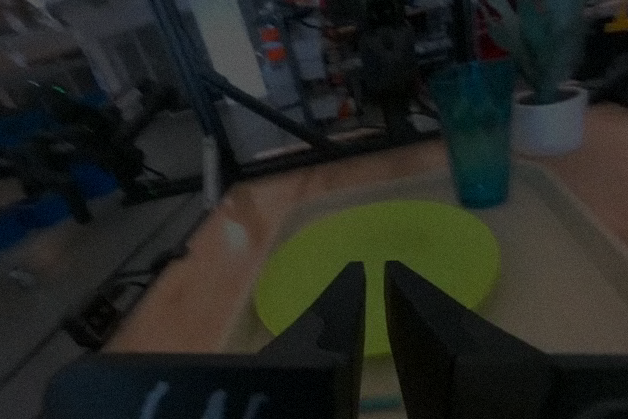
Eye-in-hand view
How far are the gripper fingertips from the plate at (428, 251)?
From the end effector fingertips to the plate at (428, 251) it is 10.9 inches.
